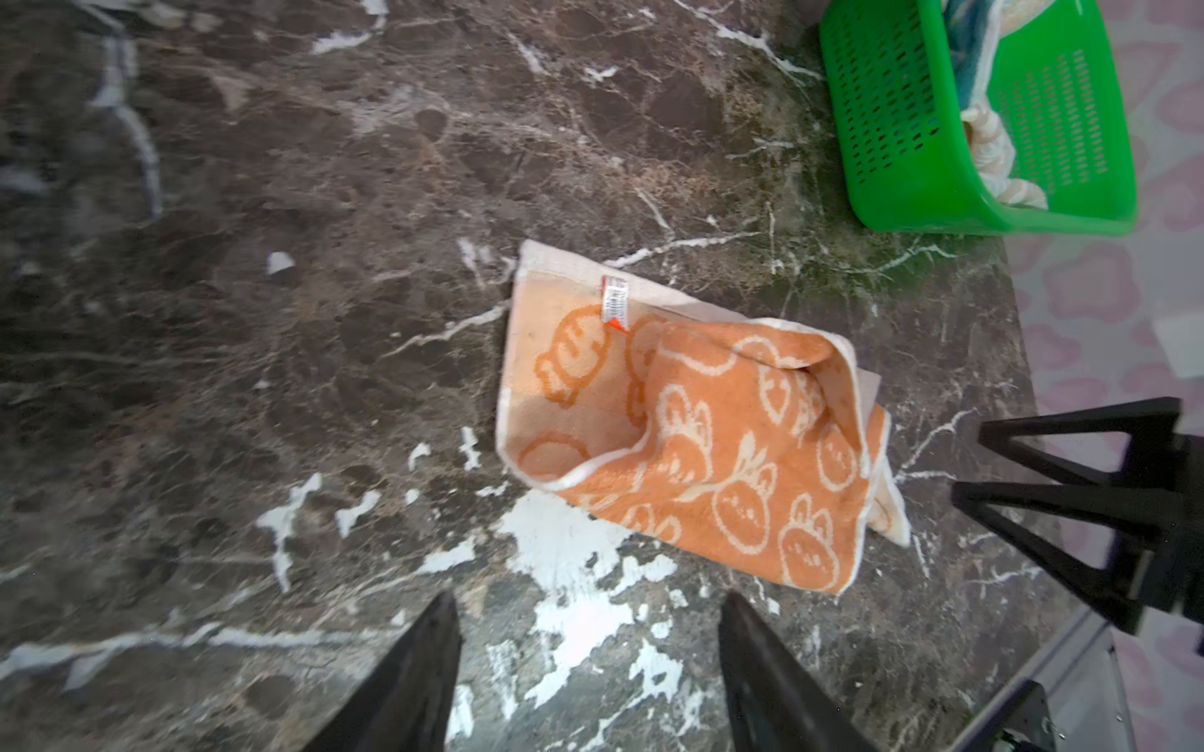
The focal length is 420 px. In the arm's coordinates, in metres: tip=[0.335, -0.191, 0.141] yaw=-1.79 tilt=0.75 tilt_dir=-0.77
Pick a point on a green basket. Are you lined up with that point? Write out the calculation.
Green basket: pixel (917, 186)
Spot straight below the gripper: (466, 523)
Gap right in the picture ≈ 0.314 m
Gap up in the picture ≈ 0.213 m
Picture right, in the arm's axes = (cos(yaw), sin(yaw)) = (cos(-1.79), sin(-1.79)) = (-0.217, -0.976)
Picture up, in the arm's axes = (-sin(yaw), cos(yaw)) = (0.976, -0.217)
Move = gap right * picture right + gap up * picture up = 0.314 * (-0.217, -0.976) + 0.213 * (0.976, -0.217) = (0.140, -0.353) m
New position = tip + move = (0.335, -0.191) + (0.140, -0.353) = (0.475, -0.544) m
Distance to move = sqrt(0.140^2 + (-0.353)^2) = 0.380 m
Lined up (within 0.02 m)? 0.380 >= 0.02, so no
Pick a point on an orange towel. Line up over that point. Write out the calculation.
Orange towel: pixel (696, 421)
Spot straight below the gripper: (466, 523)
Gap right in the picture ≈ 0.100 m
Gap up in the picture ≈ 0.046 m
Picture right, in the arm's axes = (cos(yaw), sin(yaw)) = (cos(-1.79), sin(-1.79)) = (-0.217, -0.976)
Picture up, in the arm's axes = (-sin(yaw), cos(yaw)) = (0.976, -0.217)
Move = gap right * picture right + gap up * picture up = 0.100 * (-0.217, -0.976) + 0.046 * (0.976, -0.217) = (0.023, -0.108) m
New position = tip + move = (0.335, -0.191) + (0.023, -0.108) = (0.358, -0.299) m
Distance to move = sqrt(0.023^2 + (-0.108)^2) = 0.110 m
Lined up already (within 0.02 m)? 0.110 >= 0.02, so no
